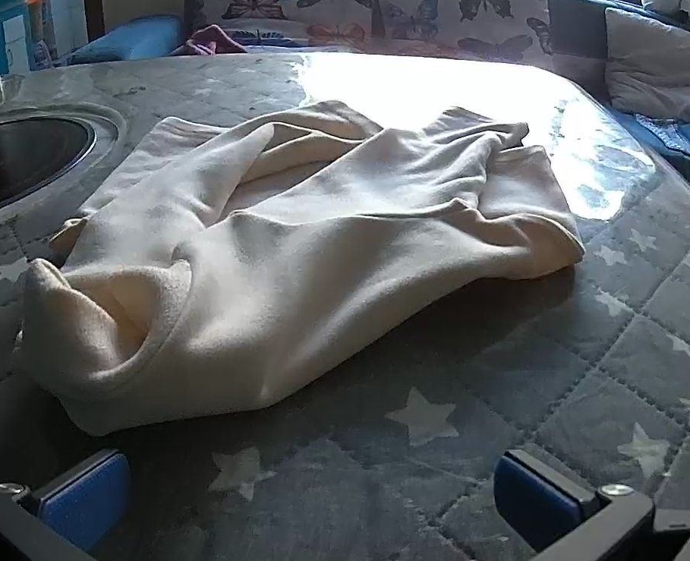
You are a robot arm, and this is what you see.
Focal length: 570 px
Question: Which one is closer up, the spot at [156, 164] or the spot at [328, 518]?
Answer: spot at [328, 518]

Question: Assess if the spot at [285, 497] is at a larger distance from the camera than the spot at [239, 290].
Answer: no

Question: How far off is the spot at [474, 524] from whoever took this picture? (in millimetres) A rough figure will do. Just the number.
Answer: 132

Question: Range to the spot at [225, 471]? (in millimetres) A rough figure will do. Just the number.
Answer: 145

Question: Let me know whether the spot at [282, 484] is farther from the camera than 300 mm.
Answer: no

